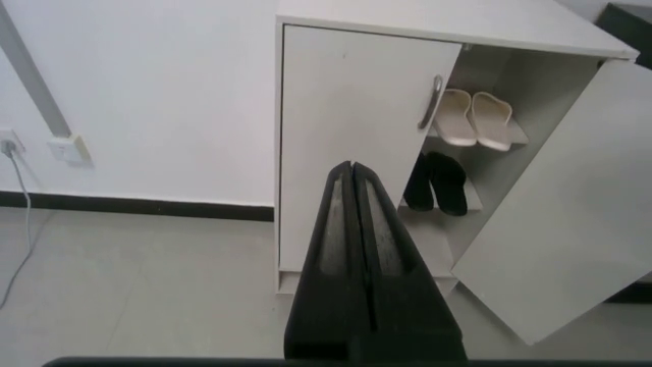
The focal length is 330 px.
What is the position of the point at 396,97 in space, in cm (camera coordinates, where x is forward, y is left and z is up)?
(49.0, -10.5, 13.1)

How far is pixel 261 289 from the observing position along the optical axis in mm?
941

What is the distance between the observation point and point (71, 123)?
2.744 ft

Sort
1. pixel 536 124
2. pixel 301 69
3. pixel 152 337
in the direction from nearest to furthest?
pixel 301 69 → pixel 536 124 → pixel 152 337

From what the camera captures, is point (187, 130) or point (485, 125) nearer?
point (485, 125)

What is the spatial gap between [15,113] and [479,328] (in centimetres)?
134.6

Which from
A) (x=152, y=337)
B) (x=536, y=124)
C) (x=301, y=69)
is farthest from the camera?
(x=152, y=337)

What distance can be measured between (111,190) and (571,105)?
1157mm

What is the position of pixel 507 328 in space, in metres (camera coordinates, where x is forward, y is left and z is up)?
(0.951, -0.527, -0.410)

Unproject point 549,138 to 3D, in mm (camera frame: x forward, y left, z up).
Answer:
(571, -388, 83)

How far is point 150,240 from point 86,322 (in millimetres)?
260

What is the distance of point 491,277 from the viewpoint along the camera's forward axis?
78.5cm

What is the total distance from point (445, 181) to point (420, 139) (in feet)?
1.006

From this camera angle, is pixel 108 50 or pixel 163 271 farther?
pixel 163 271

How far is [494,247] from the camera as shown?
0.748m

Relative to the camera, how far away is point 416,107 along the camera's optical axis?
1.656 feet

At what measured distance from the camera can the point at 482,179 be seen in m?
0.799

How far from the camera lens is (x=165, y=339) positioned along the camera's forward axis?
82.6cm

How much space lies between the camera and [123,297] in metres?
0.889

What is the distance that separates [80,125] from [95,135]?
0.036 metres

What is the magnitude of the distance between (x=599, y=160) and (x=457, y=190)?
0.303 meters

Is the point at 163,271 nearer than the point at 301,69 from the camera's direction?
No

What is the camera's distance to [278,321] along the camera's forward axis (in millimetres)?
884
